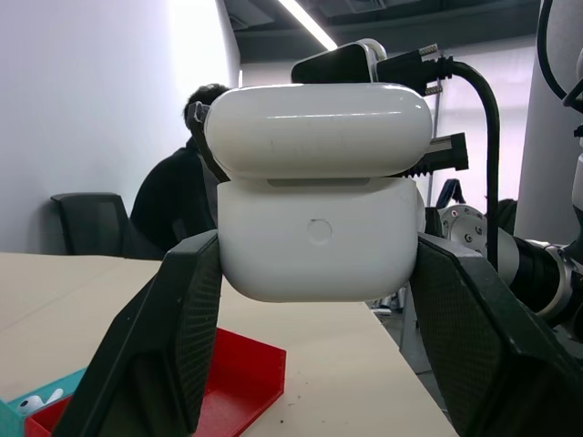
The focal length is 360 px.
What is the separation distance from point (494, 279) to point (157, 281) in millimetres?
67

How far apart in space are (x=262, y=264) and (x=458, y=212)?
0.637 feet

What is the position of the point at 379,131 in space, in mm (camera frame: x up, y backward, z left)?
(19, -74, -19)

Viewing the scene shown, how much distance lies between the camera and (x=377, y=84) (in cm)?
7.8

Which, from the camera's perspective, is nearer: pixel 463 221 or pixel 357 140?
pixel 357 140

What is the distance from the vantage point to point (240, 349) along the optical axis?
294 millimetres

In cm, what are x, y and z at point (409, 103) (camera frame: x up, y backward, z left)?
(2.5, -7.5, -2.6)

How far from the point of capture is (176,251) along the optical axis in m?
0.082

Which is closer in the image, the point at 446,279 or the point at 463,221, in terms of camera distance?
the point at 446,279

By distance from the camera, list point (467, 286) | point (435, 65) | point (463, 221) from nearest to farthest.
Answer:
point (467, 286), point (435, 65), point (463, 221)

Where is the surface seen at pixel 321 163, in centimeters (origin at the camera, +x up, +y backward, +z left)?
(1.2, -7.9, -0.7)

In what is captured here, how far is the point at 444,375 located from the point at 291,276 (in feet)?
0.132

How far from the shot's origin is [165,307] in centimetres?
6.5

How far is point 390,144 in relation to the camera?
2.96 inches

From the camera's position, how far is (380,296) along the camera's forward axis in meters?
0.089

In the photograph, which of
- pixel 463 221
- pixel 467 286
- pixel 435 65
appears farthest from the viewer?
pixel 463 221

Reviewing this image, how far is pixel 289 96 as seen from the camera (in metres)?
0.077

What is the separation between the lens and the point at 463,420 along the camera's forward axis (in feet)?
0.222

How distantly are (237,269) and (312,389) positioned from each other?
0.245 meters

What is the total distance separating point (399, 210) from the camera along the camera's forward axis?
0.086 meters

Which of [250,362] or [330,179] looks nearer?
[330,179]
